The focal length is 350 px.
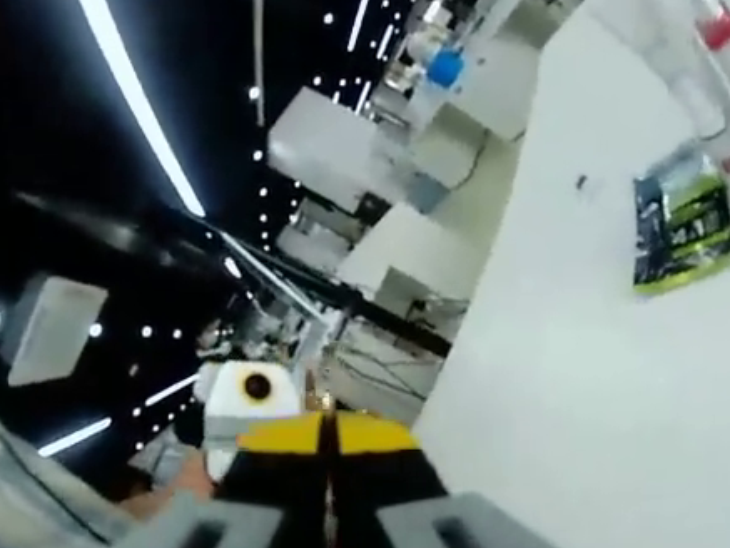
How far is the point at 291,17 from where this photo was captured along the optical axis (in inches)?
124.08

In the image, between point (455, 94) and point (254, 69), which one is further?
point (254, 69)

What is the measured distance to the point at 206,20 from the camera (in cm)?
212.2

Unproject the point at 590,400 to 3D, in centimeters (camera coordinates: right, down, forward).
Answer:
(19.6, 10.9, 24.2)

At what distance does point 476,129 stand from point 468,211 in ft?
3.678

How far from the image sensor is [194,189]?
12.171ft

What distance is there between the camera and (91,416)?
3289 millimetres

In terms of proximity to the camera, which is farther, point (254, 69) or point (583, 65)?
point (254, 69)

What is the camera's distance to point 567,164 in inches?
18.07

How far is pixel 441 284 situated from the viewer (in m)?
2.041

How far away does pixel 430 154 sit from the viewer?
340.3cm

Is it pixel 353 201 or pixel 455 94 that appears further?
pixel 353 201

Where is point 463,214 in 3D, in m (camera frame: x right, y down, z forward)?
(0.934, -0.548, 3.181)

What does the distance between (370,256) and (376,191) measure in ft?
8.197

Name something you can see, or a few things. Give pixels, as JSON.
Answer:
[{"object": "packet", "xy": [685, 233]}]

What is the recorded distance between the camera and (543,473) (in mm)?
240

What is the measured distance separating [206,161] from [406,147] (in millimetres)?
2294

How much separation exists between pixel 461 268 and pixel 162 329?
4119 mm
